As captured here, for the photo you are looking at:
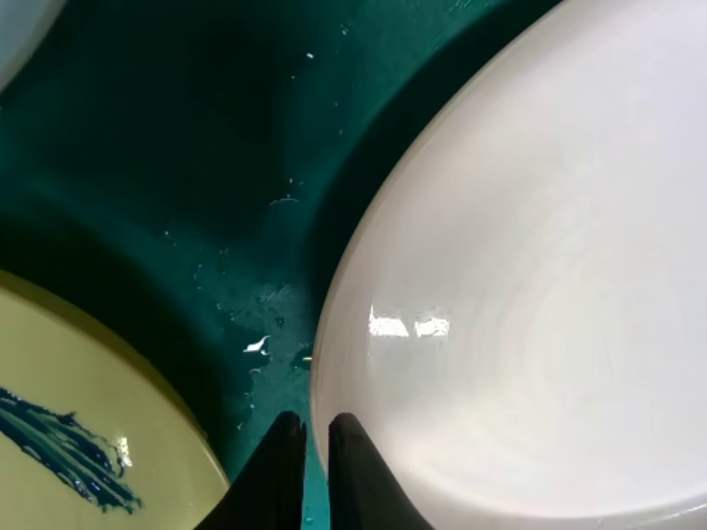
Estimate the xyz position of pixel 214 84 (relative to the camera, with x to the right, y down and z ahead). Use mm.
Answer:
(-28, -36, 93)

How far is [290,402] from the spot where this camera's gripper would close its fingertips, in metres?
0.038

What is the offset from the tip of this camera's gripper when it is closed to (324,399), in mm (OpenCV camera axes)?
(0, 2, 32)

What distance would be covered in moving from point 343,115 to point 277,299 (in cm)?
4.6

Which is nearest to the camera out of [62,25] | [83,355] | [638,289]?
[62,25]

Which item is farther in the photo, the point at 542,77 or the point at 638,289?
the point at 638,289

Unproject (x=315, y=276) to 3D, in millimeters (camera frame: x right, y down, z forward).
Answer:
(-9, 3, 115)

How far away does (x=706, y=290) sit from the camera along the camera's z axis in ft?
0.430

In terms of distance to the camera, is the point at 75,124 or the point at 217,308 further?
the point at 217,308

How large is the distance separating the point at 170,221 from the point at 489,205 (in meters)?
0.073

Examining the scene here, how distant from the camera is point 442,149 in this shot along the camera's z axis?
0.344ft

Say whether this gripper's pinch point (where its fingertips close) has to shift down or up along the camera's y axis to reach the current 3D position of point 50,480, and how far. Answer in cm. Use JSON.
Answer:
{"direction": "down", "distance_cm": 2.6}

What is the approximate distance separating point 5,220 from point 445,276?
0.101m

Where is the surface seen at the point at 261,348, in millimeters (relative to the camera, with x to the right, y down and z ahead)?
(-24, 22, 122)

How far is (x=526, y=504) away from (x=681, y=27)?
0.137 metres

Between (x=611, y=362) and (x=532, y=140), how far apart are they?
0.232ft

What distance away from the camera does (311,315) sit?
0.120 m

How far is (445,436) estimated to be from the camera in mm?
139

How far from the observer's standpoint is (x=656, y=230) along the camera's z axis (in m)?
0.121

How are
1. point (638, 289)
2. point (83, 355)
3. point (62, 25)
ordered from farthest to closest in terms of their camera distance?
point (638, 289) → point (83, 355) → point (62, 25)

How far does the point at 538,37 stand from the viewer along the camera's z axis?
9.8 centimetres

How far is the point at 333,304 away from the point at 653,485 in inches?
5.12

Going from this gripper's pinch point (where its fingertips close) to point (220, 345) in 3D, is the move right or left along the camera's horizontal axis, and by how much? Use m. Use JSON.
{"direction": "left", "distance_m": 0.026}

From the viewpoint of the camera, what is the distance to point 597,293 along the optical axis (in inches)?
5.00

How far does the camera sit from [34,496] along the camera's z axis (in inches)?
5.05

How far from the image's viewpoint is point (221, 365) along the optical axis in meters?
0.123
